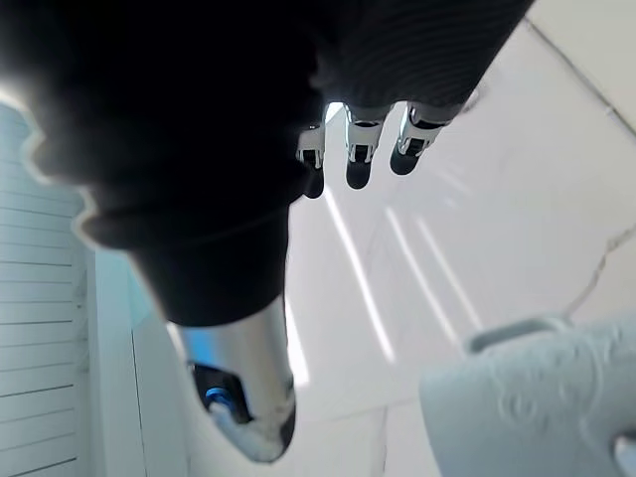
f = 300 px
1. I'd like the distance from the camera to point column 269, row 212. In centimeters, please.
Roughly 6 centimeters
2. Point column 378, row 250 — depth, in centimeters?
Roughly 80 centimeters
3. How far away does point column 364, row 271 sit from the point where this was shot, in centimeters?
Roughly 82 centimeters
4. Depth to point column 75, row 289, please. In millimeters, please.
Roughly 1479 millimeters
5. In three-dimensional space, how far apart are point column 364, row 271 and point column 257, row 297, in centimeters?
Roughly 78 centimeters
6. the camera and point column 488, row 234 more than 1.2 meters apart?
No
